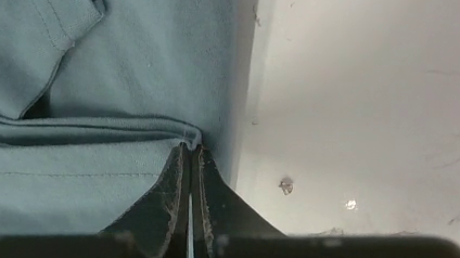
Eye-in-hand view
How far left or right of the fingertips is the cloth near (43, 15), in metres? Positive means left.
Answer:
0.056
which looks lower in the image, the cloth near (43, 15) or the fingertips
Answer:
the fingertips
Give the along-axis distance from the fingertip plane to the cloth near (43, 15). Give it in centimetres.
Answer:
4.7
